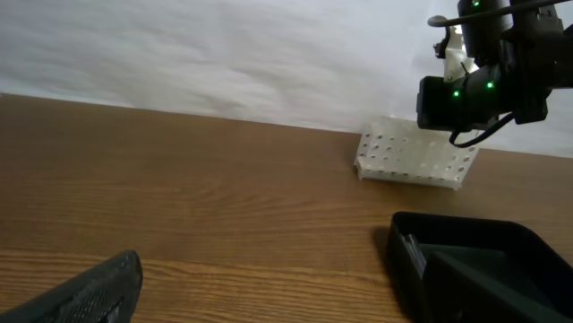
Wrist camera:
**Where along the depth axis is the rack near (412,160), counting from the camera (inches)?**
18.5

**Work out how far left or right the rack is from the claw. Report lengths in inches. Use signs: + is right.**
8.0

